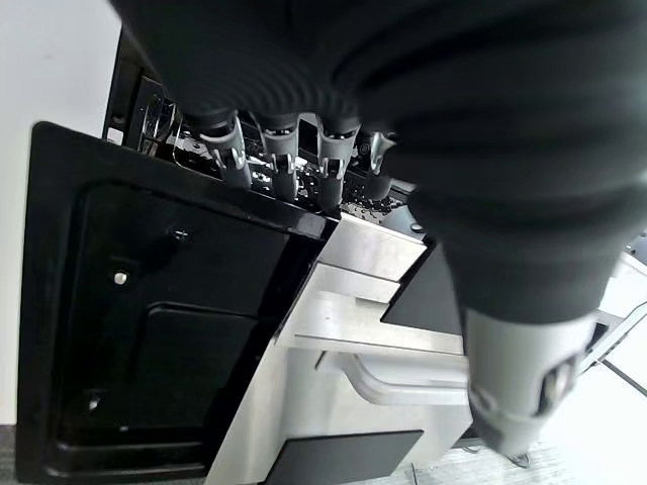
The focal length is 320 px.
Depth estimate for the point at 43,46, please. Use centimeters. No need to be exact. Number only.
32
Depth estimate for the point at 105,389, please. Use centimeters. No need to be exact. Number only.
30
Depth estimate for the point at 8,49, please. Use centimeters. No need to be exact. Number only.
31
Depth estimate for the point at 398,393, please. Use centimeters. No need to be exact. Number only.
34
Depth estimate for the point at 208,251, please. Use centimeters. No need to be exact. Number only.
24
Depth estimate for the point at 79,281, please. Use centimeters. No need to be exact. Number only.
23
